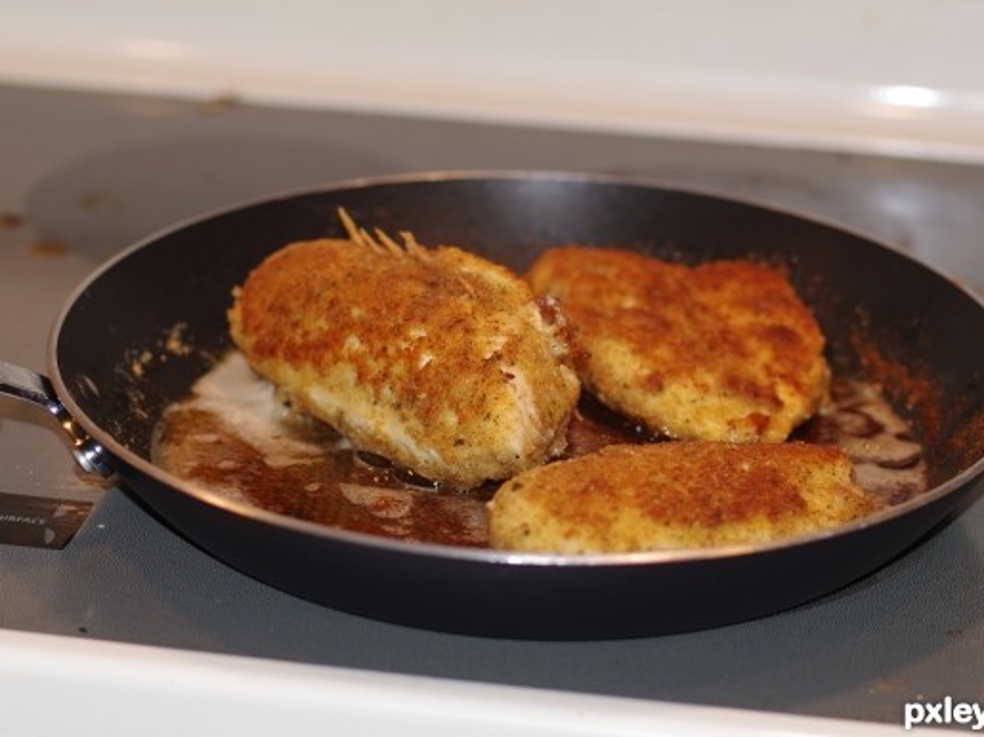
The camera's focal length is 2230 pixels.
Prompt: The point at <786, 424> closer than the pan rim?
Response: no

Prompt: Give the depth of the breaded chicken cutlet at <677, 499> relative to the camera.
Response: ~659 mm

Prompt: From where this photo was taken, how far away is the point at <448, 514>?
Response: ~713 mm

